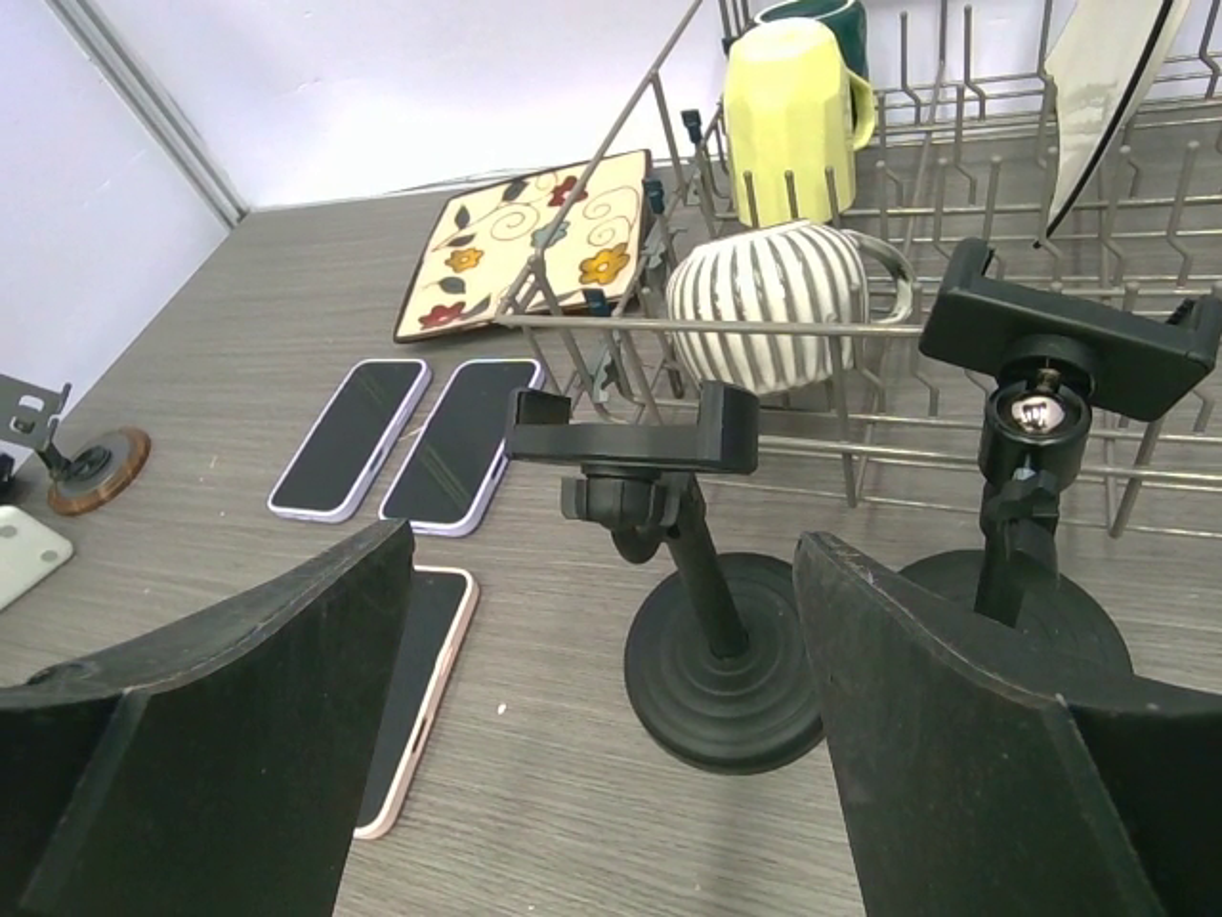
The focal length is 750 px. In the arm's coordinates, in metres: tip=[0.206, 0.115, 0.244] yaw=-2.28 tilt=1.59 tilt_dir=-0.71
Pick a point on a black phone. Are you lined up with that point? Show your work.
Black phone: pixel (443, 600)
Going straight down, the gripper lands at: (774, 841)
Gap right in the image ≈ -0.172 m
Gap up in the image ≈ 0.137 m
Image right, in the arm's axes = (cos(yaw), sin(yaw)) = (cos(-2.28), sin(-2.28)) = (-0.651, -0.759)
Image up, in the arm's axes = (-sin(yaw), cos(yaw)) = (0.759, -0.651)
Move = gap right · image right + gap up · image up = -0.172 · (-0.651, -0.759) + 0.137 · (0.759, -0.651) = (0.216, 0.041) m
New position = tip + move = (0.206, 0.115) + (0.216, 0.041) = (0.422, 0.156) m
Length of the move = √(0.216² + 0.041²) = 0.220 m
Lined up (within 0.02 m)? 0.220 ≥ 0.02, so no
